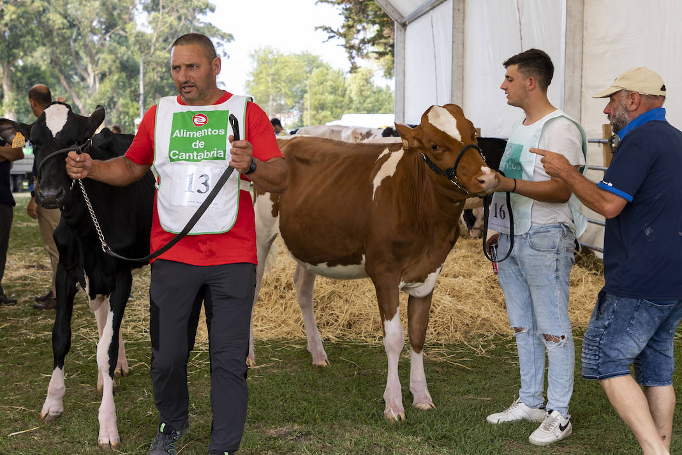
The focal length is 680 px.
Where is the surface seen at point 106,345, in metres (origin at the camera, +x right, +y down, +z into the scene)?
(-1.43, 0.72, 4.08)

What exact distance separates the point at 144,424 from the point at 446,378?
225 cm

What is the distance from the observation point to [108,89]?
5496 cm

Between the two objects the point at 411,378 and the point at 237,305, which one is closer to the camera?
the point at 237,305

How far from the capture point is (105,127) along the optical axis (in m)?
5.65

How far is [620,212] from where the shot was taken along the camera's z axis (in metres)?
3.19

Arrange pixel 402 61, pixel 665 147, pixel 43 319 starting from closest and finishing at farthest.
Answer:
pixel 665 147 → pixel 43 319 → pixel 402 61

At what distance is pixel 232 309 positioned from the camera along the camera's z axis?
3.28 meters

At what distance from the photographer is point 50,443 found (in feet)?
12.8

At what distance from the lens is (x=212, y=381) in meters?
3.25

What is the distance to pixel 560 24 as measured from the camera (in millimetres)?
8614

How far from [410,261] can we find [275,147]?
5.26 feet

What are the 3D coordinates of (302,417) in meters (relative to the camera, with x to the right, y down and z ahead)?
(-0.25, 1.21, 4.31)

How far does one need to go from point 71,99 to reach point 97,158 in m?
55.9

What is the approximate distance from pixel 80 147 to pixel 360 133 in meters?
7.82

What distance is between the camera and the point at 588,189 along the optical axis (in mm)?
3182

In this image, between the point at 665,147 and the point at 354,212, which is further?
the point at 354,212

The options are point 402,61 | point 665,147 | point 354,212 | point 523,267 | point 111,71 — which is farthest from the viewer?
point 111,71

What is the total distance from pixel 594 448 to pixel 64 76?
188ft

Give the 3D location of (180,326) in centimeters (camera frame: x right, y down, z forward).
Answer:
(-79, 49, 333)

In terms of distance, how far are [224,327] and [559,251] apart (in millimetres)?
1943

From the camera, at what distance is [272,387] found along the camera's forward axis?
4.92m

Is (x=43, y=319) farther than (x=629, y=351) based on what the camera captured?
Yes
